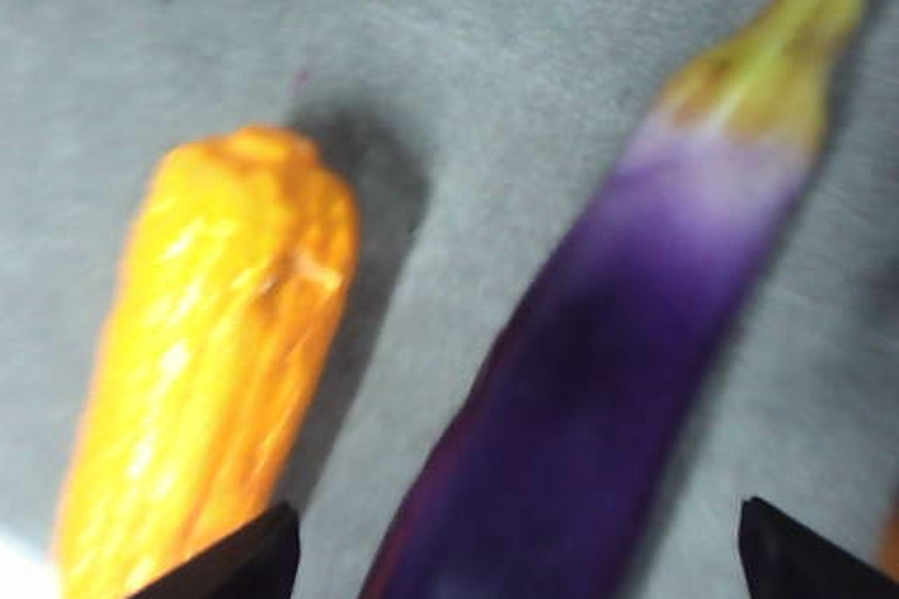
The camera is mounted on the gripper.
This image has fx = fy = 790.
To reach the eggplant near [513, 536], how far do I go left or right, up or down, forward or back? 0.2 centimetres to the left, 1.8 centimetres down, 2.2 centimetres forward.
